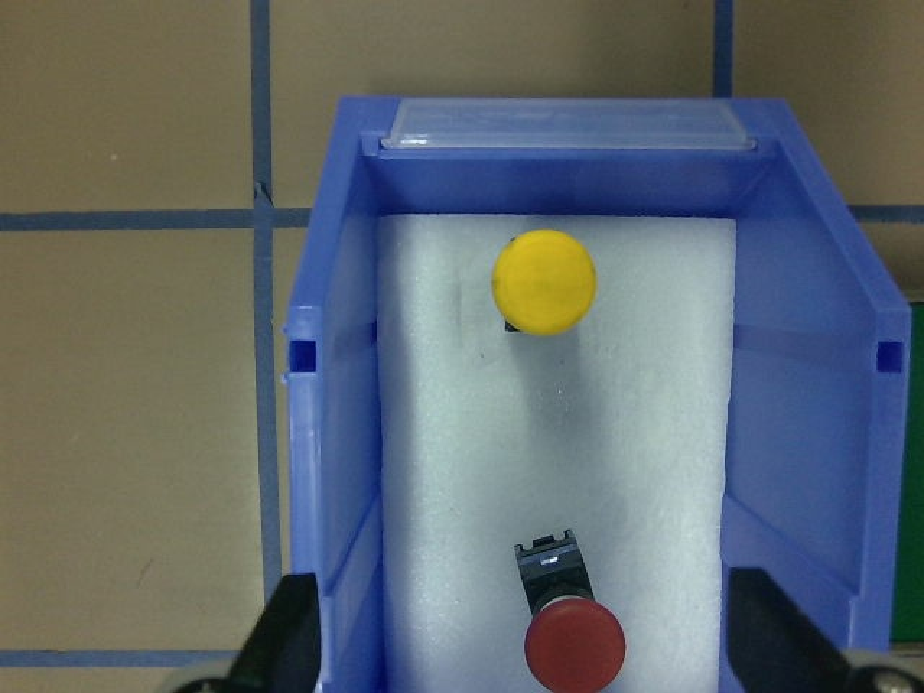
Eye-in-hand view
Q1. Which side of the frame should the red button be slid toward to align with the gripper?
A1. Left

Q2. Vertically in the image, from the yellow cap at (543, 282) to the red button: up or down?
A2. Down

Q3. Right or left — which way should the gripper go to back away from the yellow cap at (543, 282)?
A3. Left

